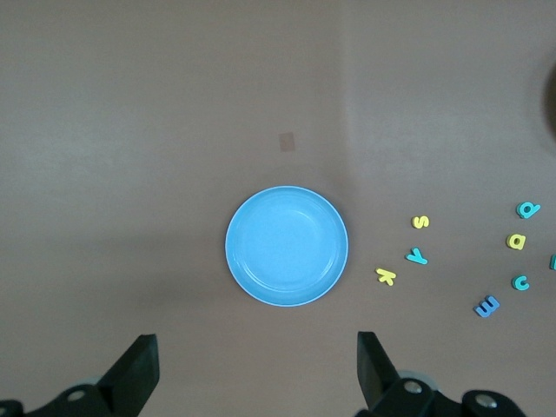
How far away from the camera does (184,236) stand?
0.564 metres

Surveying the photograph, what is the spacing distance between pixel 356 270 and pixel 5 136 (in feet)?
2.044

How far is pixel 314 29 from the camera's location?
1.749 feet

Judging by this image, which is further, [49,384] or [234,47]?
[49,384]

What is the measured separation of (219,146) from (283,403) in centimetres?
45.9

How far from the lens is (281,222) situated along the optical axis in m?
0.556

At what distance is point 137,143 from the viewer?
55.1 centimetres

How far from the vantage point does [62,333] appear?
58.0 cm

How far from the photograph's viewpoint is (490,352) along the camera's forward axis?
580mm

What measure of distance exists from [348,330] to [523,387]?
12.79 inches

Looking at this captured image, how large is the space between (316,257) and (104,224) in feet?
1.180

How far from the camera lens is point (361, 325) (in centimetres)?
57.7

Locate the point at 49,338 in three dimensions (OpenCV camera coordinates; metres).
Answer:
(-0.402, 0.220, 0.581)

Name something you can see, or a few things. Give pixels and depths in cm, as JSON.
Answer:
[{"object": "blue plate", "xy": [287, 247], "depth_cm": 55.9}]

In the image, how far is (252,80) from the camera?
1.774 ft

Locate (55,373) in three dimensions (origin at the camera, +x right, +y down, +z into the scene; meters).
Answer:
(-0.397, 0.283, 0.587)

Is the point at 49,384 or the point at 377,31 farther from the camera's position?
the point at 49,384
